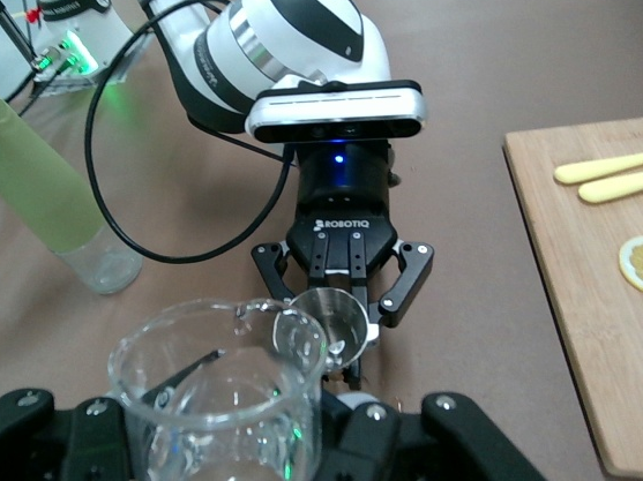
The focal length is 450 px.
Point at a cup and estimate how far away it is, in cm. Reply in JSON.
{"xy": [216, 380], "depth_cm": 13.7}
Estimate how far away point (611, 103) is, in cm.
49.9
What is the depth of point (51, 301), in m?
0.52
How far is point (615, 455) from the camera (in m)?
0.28
